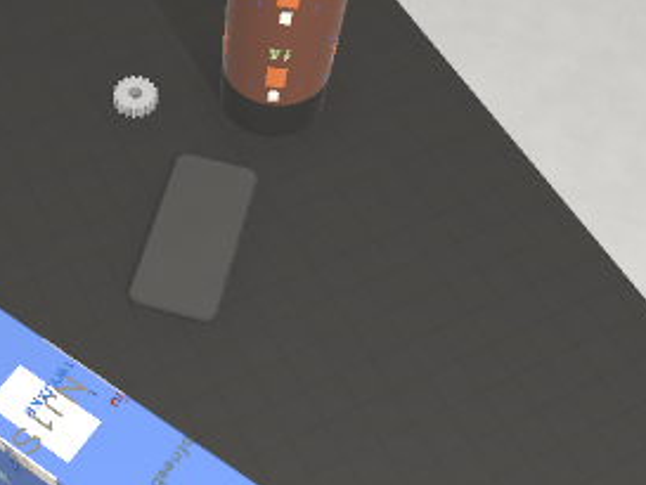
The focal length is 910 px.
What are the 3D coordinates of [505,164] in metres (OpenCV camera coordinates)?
(0.145, -0.063, 0.781)

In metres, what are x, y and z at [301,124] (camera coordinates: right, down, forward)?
(-0.019, -0.097, 0.763)

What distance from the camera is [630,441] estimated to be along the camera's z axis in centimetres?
66.8

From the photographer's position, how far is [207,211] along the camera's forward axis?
0.705m

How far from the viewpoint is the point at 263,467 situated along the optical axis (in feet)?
2.015

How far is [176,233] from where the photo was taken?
691mm

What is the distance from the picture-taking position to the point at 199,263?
0.680m

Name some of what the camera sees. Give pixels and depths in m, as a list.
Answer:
- phone (192,240): 0.690 m
- box (8,408): 0.407 m
- gear (136,102): 0.748 m

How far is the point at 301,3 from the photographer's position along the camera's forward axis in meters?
0.640

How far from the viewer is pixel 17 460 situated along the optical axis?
16.26 inches

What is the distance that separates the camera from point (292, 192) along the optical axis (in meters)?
0.736
